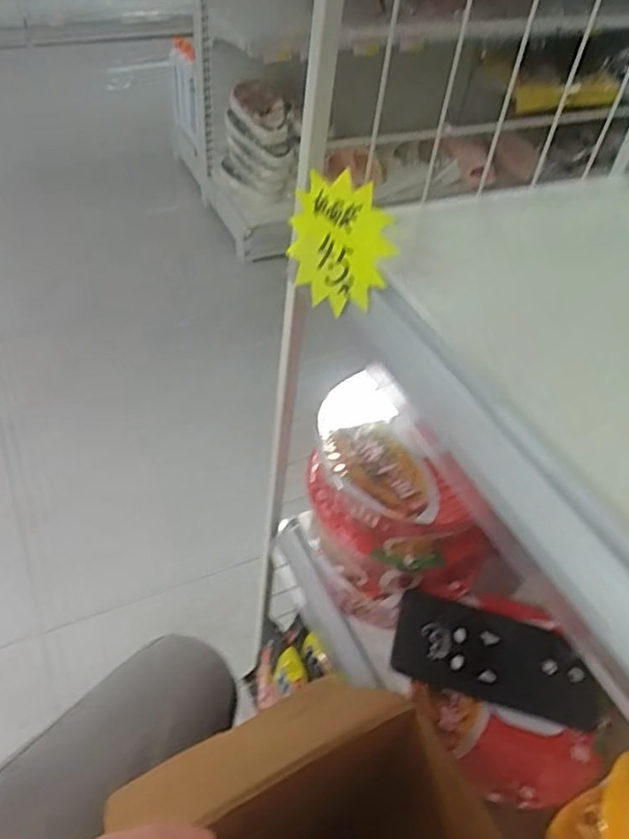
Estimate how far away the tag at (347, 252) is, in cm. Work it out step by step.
Edges: (341, 171), (341, 314)
True size parallel to the image plane ≈ 9.2 cm
Size in pixels = 314 - 171 = 143 px
Focal length ≈ 670 px
Depth = focal length * true size / size in pixels = 670 * 9.2 / 143 = 43.1 cm
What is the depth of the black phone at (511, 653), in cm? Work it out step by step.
Edges: (395, 629), (605, 692)
True size parallel to the image plane ≈ 17.7 cm
Size in pixels = sqrt((605 - 395)^2 + (692 - 629)^2) = 219 px
Depth = focal length * true size / size in pixels = 670 * 17.7 / 219 = 54.2 cm
